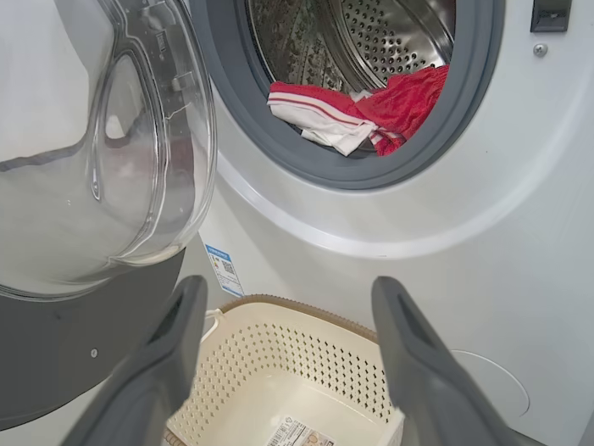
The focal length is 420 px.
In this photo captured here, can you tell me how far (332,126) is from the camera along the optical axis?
48.2cm

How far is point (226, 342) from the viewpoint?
56.4 cm

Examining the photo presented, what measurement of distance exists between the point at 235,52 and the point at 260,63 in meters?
0.045

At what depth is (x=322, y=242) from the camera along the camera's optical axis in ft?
1.641

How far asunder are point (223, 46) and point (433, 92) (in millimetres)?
237

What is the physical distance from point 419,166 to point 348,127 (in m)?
0.122

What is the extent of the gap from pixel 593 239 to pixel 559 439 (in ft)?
0.847

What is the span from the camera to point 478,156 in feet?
1.110

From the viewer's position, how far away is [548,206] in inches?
12.11

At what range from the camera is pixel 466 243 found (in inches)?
14.51

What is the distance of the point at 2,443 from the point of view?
0.585 m

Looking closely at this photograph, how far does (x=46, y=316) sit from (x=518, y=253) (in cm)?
36.1

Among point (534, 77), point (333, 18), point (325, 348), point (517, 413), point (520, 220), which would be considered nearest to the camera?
point (534, 77)

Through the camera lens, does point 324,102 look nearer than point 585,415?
No

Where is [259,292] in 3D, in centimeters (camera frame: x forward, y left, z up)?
(66.7, 6.1, -11.1)

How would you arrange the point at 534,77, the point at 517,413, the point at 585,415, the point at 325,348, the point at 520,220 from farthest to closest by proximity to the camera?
the point at 325,348
the point at 517,413
the point at 585,415
the point at 520,220
the point at 534,77

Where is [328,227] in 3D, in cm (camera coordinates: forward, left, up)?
(49.7, -3.6, -0.5)

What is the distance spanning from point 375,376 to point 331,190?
0.747ft

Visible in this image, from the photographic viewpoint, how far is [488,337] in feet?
1.357

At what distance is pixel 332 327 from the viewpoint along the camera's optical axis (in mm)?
516

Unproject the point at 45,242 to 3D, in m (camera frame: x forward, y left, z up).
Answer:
(0.257, 0.162, -0.012)

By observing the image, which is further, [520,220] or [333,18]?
[333,18]
